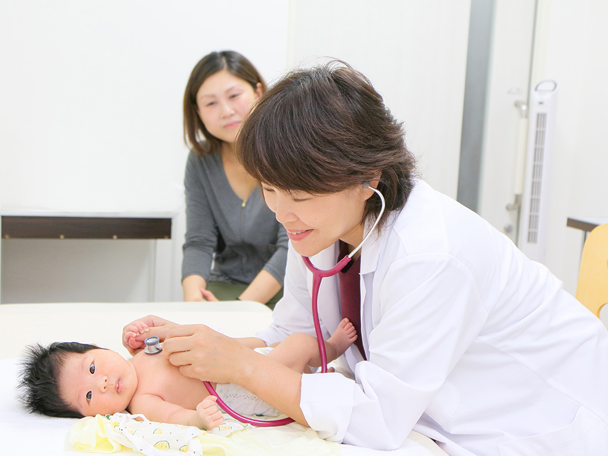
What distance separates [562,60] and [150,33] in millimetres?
2250

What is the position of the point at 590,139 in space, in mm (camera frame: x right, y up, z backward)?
(1538, 476, -3113)

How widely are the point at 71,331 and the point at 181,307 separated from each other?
0.39m

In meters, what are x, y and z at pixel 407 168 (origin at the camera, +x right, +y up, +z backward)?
(0.18, 0.10, -0.99)

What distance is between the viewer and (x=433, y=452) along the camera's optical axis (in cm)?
91

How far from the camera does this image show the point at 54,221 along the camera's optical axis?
8.62 feet

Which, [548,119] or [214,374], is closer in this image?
[214,374]

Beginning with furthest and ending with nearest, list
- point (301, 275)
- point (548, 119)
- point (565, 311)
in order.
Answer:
point (548, 119), point (301, 275), point (565, 311)

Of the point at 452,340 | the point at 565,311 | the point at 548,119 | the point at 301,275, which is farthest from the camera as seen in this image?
the point at 548,119

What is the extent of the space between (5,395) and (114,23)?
8.03 ft

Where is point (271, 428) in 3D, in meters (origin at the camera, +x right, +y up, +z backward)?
(-0.05, -0.33, -0.96)

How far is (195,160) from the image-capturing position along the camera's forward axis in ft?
7.36

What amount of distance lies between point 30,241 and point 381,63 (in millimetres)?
2162

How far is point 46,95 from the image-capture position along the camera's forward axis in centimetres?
296

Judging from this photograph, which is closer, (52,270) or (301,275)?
(301,275)

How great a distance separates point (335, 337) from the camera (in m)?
1.14

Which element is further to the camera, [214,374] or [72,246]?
[72,246]

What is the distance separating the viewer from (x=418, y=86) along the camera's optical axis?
10.7 feet

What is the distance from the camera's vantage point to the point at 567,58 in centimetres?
319

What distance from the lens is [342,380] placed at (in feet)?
2.98

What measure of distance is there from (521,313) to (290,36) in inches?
101

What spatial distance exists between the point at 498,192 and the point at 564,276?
63 cm

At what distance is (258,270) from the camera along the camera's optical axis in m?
2.29
